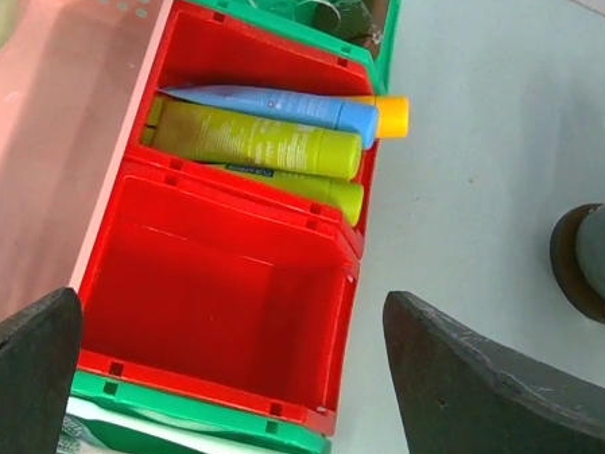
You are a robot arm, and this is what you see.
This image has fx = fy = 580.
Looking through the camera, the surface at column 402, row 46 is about 53.0 cm away.
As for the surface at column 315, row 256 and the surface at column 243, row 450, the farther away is the surface at column 315, row 256.
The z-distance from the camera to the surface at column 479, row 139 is 52.7 cm.
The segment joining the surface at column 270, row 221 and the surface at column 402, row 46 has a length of 26.3 cm.
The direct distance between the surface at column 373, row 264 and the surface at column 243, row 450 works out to 18.0 cm.
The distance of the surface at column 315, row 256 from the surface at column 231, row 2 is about 17.7 cm.
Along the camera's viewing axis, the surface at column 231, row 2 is 38.2 cm out.
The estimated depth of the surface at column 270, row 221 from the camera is 34.8 cm.
